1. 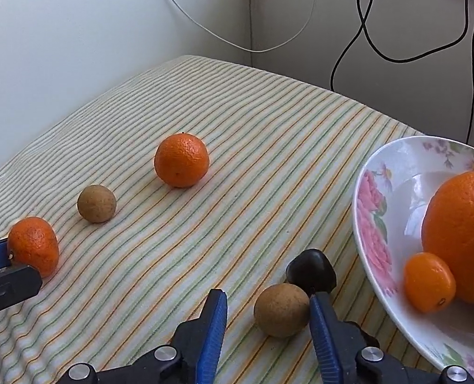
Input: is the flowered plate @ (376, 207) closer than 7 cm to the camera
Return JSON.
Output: {"result": false}
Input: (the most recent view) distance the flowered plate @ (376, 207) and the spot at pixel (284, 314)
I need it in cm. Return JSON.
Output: {"result_cm": 7.6}
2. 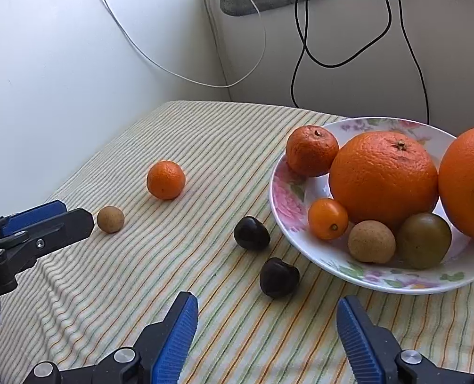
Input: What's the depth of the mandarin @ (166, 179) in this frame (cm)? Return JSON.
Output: {"result_cm": 25.8}
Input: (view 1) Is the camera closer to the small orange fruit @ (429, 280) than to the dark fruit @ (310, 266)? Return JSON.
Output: {"result": true}
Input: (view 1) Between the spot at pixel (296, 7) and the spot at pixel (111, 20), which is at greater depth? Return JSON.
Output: {"result": "spot at pixel (296, 7)"}
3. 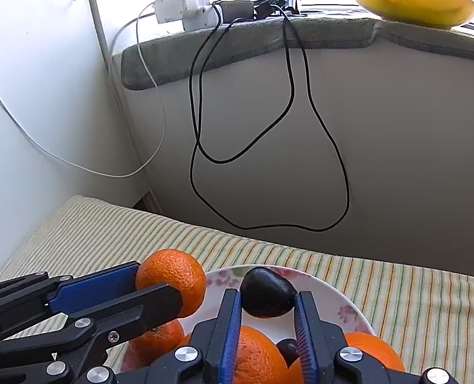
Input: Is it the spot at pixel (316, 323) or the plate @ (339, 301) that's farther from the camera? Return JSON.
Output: {"result": "plate @ (339, 301)"}
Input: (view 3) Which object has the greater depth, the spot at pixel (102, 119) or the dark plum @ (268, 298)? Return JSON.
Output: {"result": "spot at pixel (102, 119)"}
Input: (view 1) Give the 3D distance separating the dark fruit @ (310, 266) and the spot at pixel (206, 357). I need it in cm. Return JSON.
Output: {"result_cm": 6.9}
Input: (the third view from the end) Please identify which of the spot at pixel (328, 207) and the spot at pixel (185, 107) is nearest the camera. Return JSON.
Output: {"result": "spot at pixel (328, 207)"}
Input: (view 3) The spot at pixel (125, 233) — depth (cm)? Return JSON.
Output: {"result_cm": 32.9}
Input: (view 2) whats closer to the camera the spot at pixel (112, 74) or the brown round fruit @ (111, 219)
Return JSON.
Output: {"result": "brown round fruit @ (111, 219)"}
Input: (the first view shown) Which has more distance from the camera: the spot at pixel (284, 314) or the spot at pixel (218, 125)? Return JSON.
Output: {"result": "spot at pixel (218, 125)"}
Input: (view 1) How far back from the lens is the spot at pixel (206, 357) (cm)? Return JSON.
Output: {"result_cm": 7.5}
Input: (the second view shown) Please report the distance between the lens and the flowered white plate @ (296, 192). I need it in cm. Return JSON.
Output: {"result_cm": 20.1}
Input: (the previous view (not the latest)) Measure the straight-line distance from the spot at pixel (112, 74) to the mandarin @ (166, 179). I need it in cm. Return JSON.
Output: {"result_cm": 27.2}
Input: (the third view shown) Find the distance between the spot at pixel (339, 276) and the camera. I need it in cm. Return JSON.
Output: {"result_cm": 22.6}
